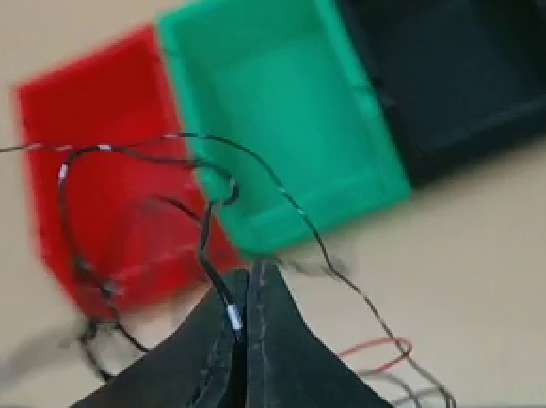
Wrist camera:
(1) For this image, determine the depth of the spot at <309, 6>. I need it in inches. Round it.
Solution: 21
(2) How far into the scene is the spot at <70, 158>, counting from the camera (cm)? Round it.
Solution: 55
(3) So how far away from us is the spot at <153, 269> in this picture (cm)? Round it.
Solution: 49
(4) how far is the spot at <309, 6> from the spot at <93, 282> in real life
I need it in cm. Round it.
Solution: 25
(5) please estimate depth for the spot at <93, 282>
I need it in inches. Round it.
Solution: 20
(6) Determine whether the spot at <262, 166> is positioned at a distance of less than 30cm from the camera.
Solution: No.
